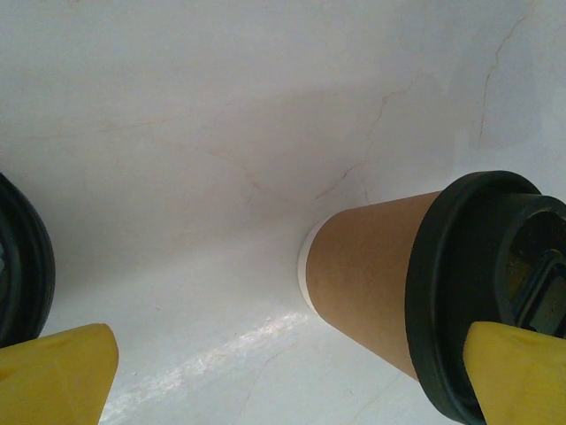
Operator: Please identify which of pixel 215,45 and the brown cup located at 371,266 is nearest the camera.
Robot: The brown cup located at 371,266.
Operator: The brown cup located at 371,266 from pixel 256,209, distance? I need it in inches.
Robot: 2.8 inches.
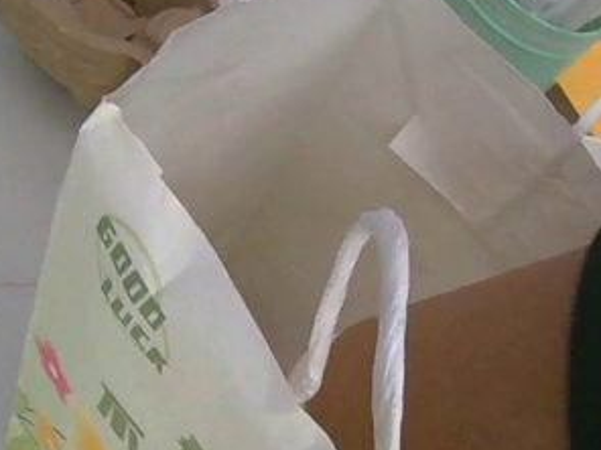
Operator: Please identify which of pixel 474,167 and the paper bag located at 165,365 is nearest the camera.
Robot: The paper bag located at 165,365.
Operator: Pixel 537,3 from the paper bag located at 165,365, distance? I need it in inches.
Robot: 15.5 inches.
